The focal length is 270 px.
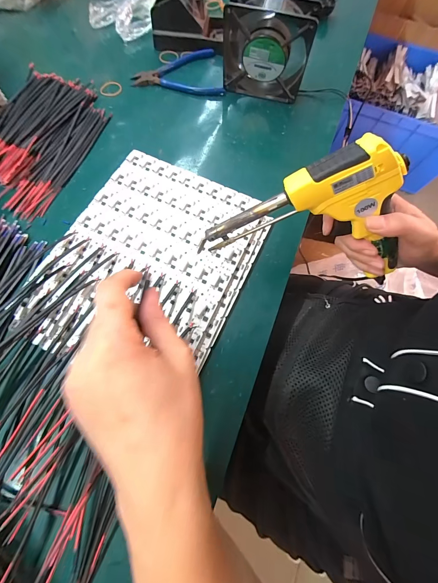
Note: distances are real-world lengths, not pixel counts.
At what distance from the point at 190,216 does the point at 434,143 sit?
1273 millimetres

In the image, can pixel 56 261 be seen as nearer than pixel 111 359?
No

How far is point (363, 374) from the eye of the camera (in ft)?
0.865

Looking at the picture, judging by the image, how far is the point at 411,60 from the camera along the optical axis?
3.642 ft

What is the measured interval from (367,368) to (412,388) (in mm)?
74

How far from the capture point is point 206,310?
28.4cm

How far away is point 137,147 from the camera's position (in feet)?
1.182

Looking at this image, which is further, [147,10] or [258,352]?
[147,10]

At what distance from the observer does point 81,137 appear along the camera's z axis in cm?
36.4

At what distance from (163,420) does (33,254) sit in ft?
0.896

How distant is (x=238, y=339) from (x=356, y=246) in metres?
0.153

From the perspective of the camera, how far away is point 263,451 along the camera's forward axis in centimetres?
36.4

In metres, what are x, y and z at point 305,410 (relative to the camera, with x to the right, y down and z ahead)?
(0.090, 0.119, 0.296)

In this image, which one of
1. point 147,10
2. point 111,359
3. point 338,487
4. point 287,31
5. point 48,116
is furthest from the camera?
point 147,10

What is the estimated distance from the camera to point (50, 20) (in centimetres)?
45.2

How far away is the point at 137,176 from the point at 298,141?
0.242 m

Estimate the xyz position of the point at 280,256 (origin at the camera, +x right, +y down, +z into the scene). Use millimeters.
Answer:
(75, -45, 320)

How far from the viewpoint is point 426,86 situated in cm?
106.1

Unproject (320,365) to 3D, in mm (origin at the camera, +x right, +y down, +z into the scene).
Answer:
(112, 77, 303)

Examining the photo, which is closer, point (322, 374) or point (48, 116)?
point (322, 374)

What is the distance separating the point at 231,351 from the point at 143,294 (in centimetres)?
12.9

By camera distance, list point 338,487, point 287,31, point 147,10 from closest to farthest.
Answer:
point 338,487 → point 287,31 → point 147,10

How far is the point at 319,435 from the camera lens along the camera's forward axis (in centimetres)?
29.3
